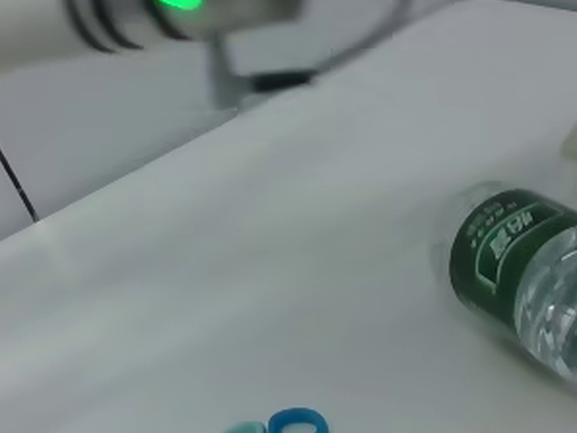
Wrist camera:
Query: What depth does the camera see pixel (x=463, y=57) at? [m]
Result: Its depth is about 0.853 m.
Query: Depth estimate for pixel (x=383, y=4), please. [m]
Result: About 0.951 m from the camera.
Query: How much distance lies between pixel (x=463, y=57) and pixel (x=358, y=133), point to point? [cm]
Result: Close to 11.0 cm.
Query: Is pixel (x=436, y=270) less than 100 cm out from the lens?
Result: Yes.
